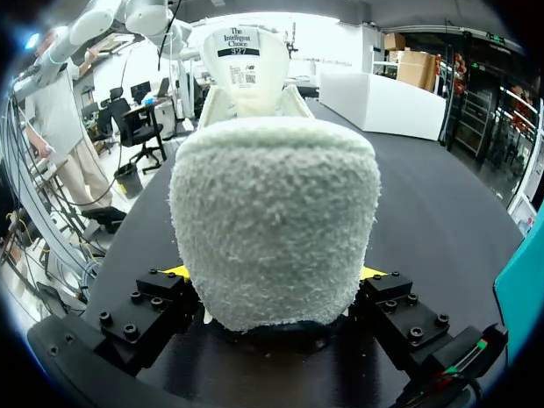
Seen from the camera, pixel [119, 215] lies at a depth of 67.6 centimeters.
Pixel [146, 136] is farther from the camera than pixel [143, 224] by 145.9 centimeters.
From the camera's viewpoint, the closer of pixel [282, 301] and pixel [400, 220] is pixel [282, 301].
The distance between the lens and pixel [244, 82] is 11.0 centimeters.
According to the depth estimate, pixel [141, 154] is 184.9 centimeters from the camera.
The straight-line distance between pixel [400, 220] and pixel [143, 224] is 27.6 centimeters.
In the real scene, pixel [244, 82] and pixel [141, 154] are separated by 242.7 centimeters, point to point.
